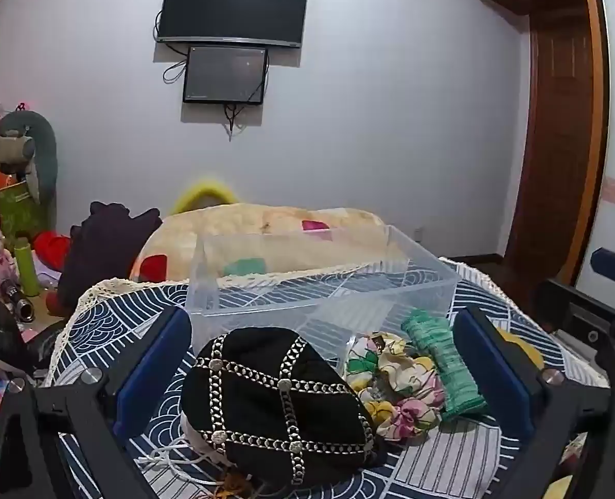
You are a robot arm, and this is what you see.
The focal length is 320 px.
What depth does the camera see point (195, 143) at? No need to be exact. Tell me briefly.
1.4 m or so.

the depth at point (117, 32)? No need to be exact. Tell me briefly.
Approximately 1.1 m.

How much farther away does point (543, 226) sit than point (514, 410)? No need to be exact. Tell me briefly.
The gap is 1.7 m.

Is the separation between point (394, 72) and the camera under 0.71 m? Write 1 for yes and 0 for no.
0

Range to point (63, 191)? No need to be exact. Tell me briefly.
Looks like 1.3 m.

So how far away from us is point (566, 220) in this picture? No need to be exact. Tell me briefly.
Looks like 1.5 m.

